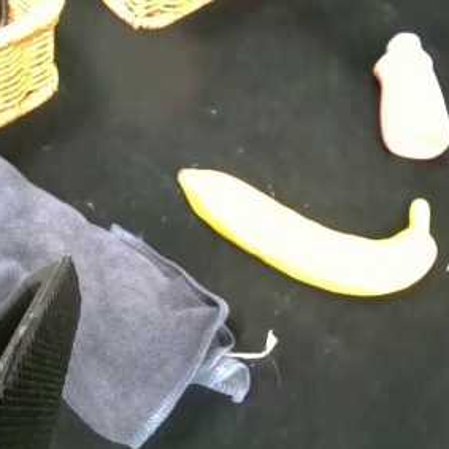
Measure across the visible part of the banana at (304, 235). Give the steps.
Actual size: about 15.6 cm
Opposite edges: (207, 222), (435, 253)
Size in the image = sqrt((435 - 207)^2 + (253 - 222)^2) = 230 px
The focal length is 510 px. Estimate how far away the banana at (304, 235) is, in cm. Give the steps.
Distance = focal length * actual size / size in the image = 510 * 15.6 / 230 = 34.6 cm
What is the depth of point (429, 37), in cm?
47.9
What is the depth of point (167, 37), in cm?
39.1
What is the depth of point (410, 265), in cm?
33.4
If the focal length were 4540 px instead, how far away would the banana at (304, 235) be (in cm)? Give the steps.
Distance = focal length * actual size / size in the image = 4540 * 15.6 / 230 = 307.9 cm
